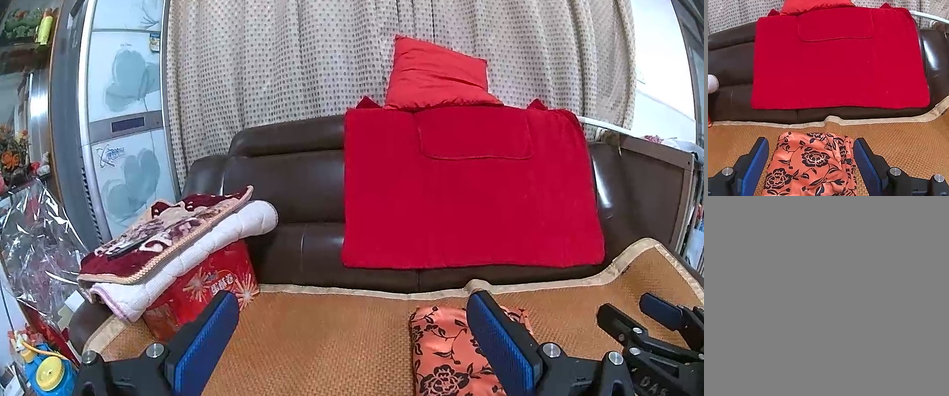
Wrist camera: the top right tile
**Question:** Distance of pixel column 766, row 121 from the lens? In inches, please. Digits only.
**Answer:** 28.0

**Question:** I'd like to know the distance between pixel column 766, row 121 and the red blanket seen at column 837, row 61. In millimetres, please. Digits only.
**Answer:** 427

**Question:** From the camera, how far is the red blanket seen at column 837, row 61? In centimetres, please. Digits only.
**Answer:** 70.8

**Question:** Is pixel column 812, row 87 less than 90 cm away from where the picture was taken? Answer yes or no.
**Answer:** yes

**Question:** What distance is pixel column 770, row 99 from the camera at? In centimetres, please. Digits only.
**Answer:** 69.6

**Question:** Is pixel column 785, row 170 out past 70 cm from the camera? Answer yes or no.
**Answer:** no

